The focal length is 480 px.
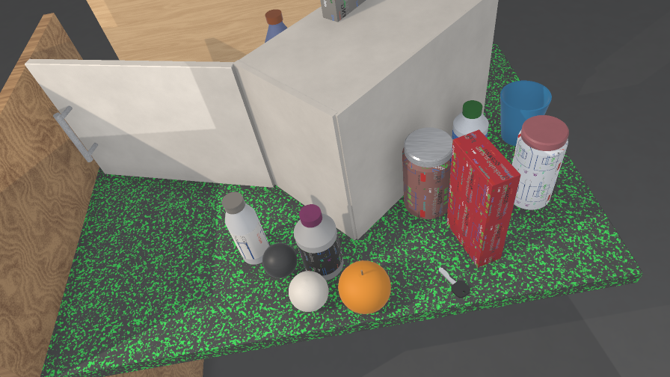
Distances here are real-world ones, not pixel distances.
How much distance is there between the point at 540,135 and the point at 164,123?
57.2 cm

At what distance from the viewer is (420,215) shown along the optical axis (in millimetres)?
755

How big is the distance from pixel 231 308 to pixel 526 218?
1.544 feet

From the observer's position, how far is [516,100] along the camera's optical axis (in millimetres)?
840

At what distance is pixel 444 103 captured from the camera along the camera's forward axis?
755mm

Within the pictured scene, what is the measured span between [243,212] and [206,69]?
206 millimetres

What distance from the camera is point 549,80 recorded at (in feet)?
6.25

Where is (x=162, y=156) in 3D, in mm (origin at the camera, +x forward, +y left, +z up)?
(850, 306, 56)

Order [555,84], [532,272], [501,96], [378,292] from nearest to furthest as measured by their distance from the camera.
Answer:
[378,292], [532,272], [501,96], [555,84]

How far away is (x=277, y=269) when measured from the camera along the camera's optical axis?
69.6cm

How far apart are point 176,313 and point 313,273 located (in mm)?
223

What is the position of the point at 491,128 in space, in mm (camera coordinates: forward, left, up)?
(879, -287, 110)

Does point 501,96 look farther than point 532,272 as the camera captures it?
Yes

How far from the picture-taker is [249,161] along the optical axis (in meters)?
0.81

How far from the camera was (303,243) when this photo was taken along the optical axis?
65.4 centimetres

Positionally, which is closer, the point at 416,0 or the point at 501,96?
the point at 416,0

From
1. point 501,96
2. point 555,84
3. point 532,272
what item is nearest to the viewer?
point 532,272

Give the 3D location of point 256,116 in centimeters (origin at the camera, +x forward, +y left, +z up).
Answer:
(72.4, 11.8, 10.9)

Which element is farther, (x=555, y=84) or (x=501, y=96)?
(x=555, y=84)

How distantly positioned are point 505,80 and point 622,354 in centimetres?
77.5

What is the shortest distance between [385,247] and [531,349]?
0.73 meters

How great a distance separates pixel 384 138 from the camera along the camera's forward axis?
26.36 inches

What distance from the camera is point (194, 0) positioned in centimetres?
110.1
